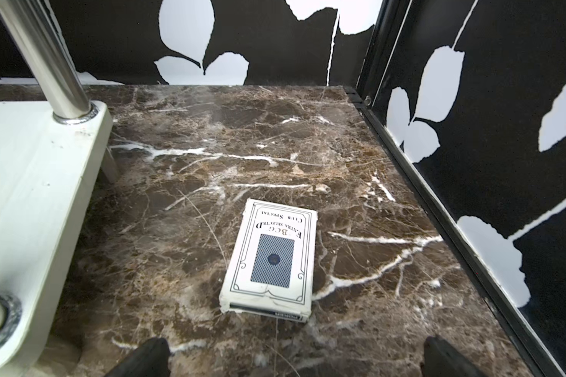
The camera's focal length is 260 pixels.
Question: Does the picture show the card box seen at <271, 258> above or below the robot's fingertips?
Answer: above

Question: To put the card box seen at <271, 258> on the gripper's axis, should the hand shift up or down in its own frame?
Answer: down

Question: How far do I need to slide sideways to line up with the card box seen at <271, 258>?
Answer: left by 17 mm

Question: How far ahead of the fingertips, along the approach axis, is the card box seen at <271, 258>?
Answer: 99 mm

